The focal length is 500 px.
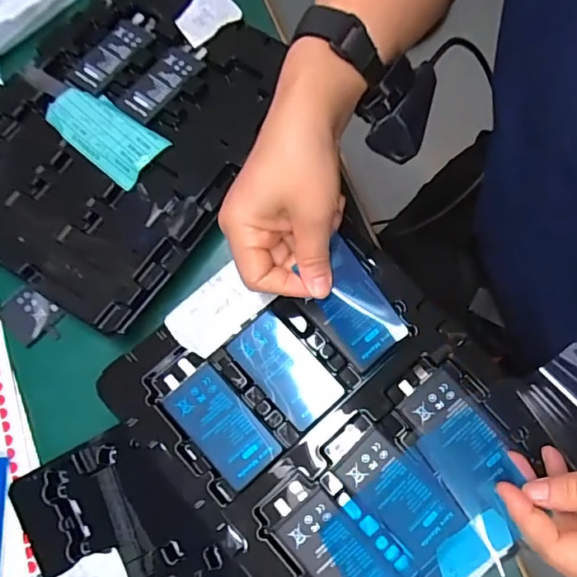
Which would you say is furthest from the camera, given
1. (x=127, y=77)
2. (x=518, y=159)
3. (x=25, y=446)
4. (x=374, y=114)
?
(x=127, y=77)

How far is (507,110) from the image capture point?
30.1 centimetres

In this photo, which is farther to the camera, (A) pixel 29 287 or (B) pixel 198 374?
(A) pixel 29 287

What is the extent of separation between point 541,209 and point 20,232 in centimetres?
37.3

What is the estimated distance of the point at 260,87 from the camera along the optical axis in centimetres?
44.4

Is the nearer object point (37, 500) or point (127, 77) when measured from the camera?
point (37, 500)

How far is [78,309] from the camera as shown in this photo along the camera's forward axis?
391 millimetres

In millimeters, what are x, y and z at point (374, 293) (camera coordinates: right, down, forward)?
(61, 4, 344)

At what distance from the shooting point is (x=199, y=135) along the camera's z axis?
440mm

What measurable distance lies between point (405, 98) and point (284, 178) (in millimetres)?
99

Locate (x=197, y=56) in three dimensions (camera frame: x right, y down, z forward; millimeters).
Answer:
(-70, -190, 467)

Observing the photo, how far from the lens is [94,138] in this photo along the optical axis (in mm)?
443

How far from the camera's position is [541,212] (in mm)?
288

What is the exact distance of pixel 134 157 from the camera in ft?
1.41

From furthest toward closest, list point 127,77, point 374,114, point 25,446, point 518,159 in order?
point 127,77 > point 25,446 > point 374,114 > point 518,159

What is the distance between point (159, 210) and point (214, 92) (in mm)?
112

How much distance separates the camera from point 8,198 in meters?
0.44

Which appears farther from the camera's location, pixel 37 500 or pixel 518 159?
pixel 37 500

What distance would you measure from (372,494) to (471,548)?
7.2 cm

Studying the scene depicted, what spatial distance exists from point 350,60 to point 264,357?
0.654 ft

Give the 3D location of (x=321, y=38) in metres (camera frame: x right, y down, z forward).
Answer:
(0.023, -0.147, 0.323)

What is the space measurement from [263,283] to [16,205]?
226mm

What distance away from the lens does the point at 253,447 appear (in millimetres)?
341
